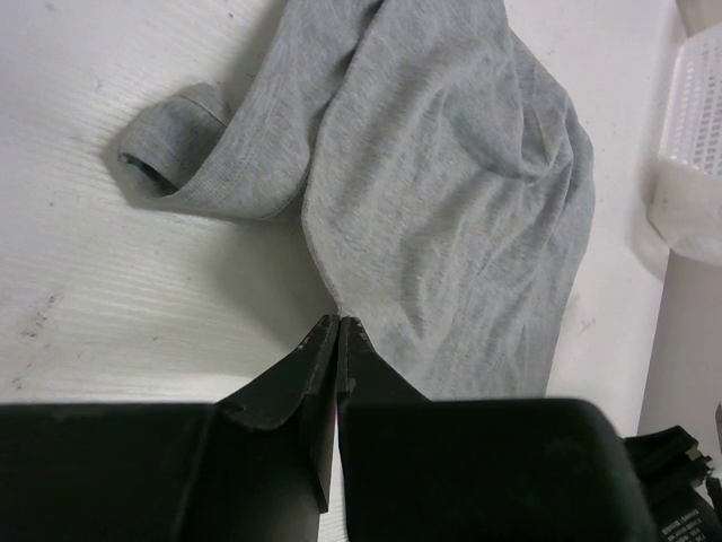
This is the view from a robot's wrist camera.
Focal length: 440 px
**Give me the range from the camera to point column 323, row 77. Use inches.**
Its depth is about 8.7 inches.

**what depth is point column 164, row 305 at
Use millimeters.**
182 millimeters.

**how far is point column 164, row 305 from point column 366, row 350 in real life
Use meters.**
Looks like 0.110 meters.

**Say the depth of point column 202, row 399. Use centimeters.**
About 19.8 centimeters from the camera.

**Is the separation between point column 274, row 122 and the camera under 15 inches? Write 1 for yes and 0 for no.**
1

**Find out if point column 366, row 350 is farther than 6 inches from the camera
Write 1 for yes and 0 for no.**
0

